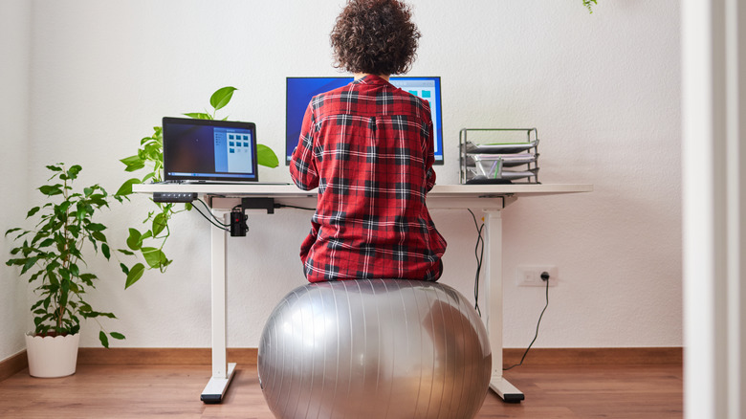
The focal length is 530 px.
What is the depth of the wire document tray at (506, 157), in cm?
210.7
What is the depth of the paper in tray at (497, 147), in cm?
210.2
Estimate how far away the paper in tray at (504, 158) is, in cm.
209.6
